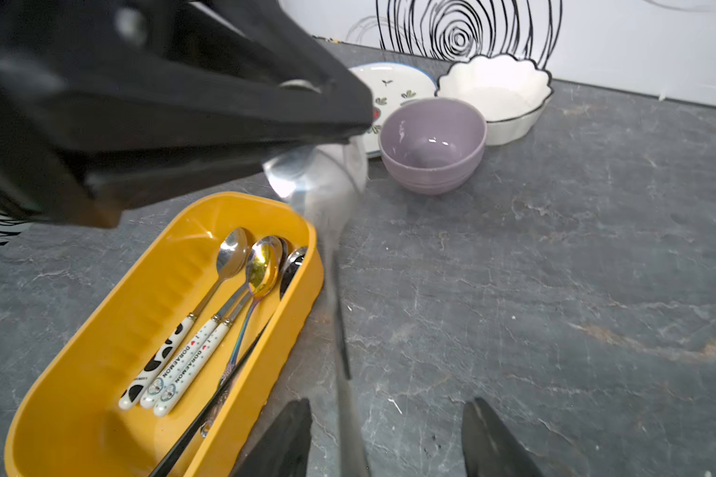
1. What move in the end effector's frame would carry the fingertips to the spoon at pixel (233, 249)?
Left: 16.9 centimeters, down: 8.0 centimeters, forward: 24.0 centimeters.
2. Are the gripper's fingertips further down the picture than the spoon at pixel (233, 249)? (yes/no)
Yes.
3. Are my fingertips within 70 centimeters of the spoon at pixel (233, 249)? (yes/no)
Yes.
